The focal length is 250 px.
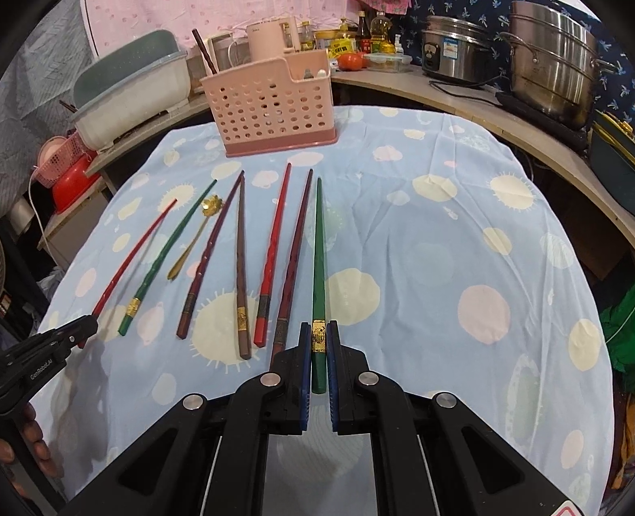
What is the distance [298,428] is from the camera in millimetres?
57

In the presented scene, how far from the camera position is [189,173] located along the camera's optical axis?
361 millimetres

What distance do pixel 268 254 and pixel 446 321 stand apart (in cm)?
15.4

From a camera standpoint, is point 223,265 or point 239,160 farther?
point 239,160

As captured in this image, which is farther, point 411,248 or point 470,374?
point 411,248

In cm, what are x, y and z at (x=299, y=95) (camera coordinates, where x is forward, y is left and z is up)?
(29.1, 2.4, 22.2)

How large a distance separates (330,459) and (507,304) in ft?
0.549

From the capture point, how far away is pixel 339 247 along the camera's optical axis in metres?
0.213

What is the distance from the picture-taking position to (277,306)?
0.603ft

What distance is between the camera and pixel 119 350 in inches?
6.50

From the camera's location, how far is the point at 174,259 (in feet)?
0.765

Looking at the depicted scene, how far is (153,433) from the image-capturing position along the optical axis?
42 mm

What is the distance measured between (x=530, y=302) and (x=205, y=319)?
0.867ft

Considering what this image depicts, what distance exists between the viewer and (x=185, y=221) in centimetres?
27.2

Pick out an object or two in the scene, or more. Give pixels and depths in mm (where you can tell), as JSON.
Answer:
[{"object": "pink utensil basket", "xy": [274, 111], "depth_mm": 309}, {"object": "green chopstick", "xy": [318, 272]}]

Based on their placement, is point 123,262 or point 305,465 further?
point 123,262

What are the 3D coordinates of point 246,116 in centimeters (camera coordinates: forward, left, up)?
(31.7, 10.4, 21.0)

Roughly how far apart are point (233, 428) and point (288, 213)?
220 millimetres
